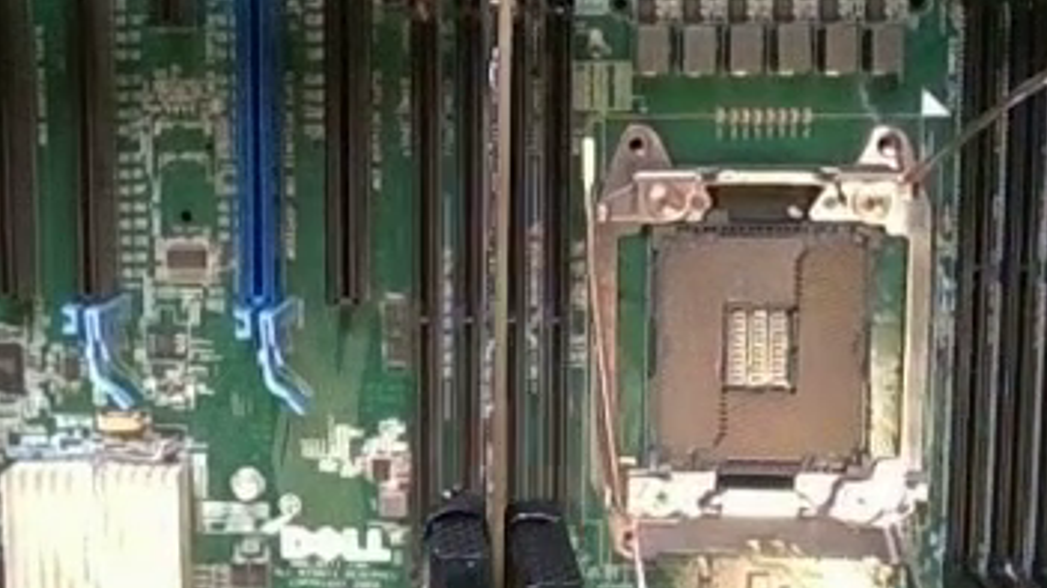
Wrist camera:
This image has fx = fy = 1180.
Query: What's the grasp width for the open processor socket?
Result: 75 millimeters
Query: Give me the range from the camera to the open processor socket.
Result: 272 millimeters
